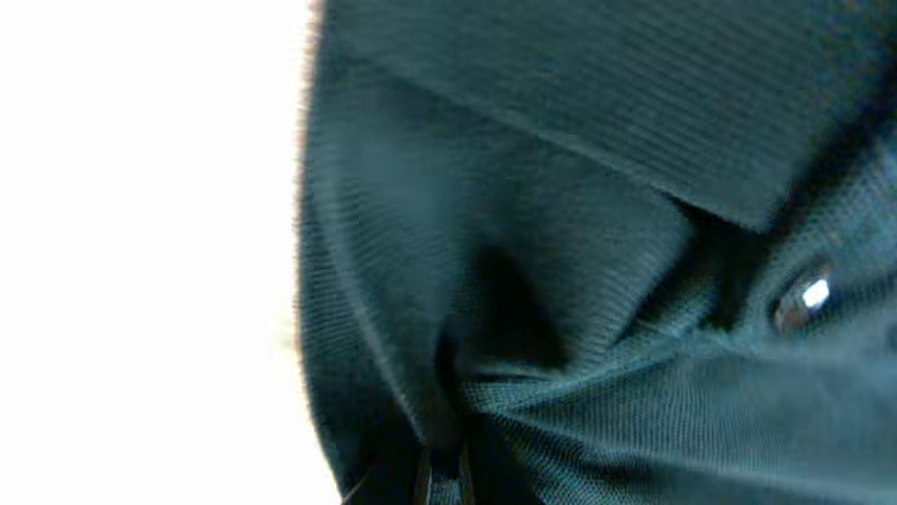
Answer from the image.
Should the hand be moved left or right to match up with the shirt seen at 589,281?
Right, as far as I can tell.

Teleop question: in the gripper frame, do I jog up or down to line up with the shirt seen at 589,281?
It's up.

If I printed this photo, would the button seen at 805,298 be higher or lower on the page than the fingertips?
The button seen at 805,298 is higher in the photo.

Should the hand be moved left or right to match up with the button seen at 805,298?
Right, as far as I can tell.

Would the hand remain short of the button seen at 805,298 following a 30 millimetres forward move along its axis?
No.

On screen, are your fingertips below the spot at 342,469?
No.

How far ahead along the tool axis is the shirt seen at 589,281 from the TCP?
About 7 millimetres.

